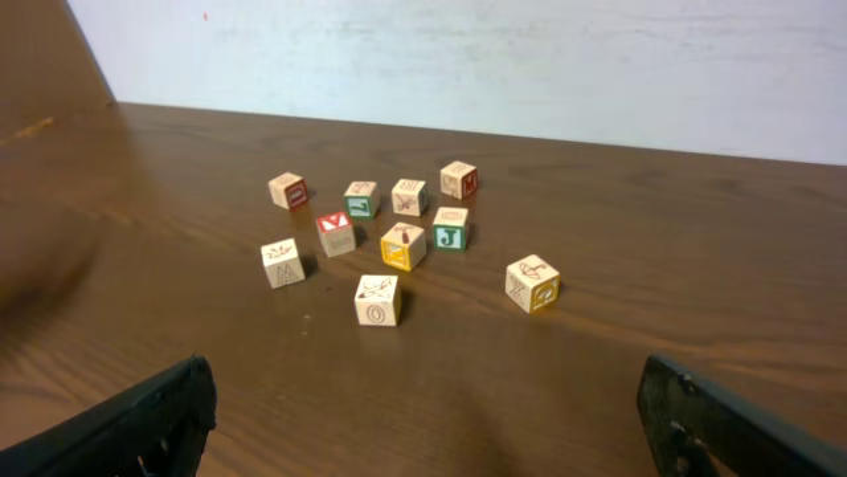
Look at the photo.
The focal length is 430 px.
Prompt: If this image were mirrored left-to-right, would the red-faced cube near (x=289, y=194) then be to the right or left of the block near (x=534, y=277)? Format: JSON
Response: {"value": "right"}

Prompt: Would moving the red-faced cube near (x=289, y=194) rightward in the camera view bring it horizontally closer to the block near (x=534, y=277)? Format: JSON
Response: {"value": "yes"}

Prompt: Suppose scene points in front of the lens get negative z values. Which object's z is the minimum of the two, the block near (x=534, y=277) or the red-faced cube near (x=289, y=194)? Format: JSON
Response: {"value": "the red-faced cube"}

